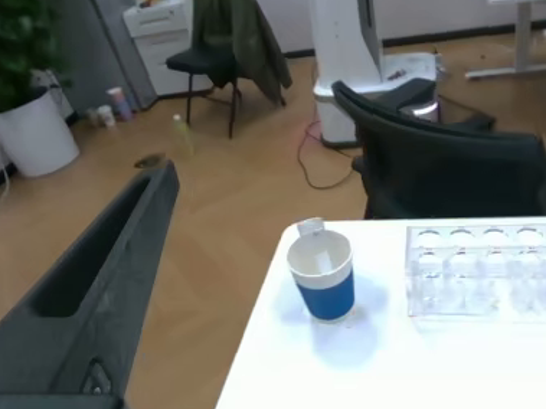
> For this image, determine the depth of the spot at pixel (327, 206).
roughly 188.8 cm
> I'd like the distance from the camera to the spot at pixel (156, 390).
roughly 140.1 cm
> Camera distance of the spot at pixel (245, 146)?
roughly 247.0 cm
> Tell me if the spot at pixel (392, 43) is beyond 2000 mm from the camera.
yes
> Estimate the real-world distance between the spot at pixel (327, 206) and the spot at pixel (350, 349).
roughly 138.8 cm
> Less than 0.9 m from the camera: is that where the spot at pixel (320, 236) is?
yes
